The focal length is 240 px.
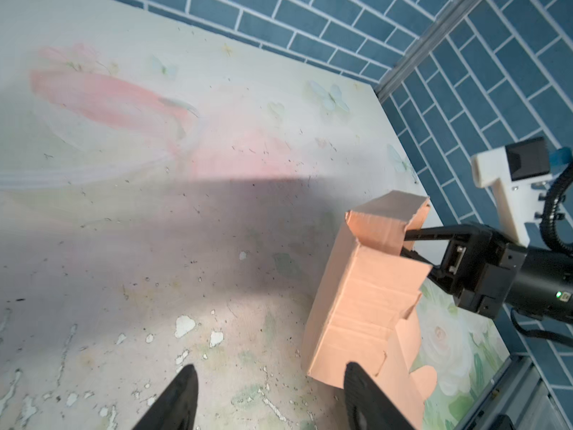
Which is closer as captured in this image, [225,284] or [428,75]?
[225,284]

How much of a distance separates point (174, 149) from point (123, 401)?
0.860 ft

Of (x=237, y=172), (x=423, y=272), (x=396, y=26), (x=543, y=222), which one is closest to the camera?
(x=423, y=272)

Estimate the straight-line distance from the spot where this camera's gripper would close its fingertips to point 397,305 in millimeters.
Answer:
100

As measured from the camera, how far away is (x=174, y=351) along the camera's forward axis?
218 millimetres

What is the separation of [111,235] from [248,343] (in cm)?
17.9

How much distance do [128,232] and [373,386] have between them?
0.848 feet

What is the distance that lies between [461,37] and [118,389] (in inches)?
35.59

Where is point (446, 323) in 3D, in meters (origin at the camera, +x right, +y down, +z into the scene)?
(0.298, 0.191, 0.462)

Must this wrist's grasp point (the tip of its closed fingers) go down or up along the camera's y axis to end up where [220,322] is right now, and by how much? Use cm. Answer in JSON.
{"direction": "down", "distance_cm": 5.2}

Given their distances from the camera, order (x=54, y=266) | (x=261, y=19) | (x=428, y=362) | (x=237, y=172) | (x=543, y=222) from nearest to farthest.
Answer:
(x=54, y=266) < (x=543, y=222) < (x=237, y=172) < (x=428, y=362) < (x=261, y=19)

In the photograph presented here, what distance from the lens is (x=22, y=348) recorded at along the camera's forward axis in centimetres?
16.5

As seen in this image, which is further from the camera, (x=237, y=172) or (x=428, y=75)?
(x=428, y=75)

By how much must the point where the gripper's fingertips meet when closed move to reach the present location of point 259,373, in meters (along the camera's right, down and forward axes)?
(-0.023, 0.103, 0.159)

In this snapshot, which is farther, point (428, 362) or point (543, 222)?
point (428, 362)

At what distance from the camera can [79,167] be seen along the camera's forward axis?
0.803ft

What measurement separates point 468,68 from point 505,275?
0.617 metres

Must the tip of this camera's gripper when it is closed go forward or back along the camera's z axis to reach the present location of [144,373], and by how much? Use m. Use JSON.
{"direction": "forward", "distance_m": 0.109}

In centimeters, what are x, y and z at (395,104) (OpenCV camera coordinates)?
(32.6, -30.9, 78.8)

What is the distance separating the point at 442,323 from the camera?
0.456 m

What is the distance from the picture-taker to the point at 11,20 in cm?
27.7

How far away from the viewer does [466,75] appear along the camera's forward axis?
645 millimetres

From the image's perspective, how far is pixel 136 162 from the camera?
28.0cm

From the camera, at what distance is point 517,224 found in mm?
234

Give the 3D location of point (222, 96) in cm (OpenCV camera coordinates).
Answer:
(-10.8, -18.1, 40.7)

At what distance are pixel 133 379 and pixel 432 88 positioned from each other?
85.5 cm

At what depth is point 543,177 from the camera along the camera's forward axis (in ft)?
0.754
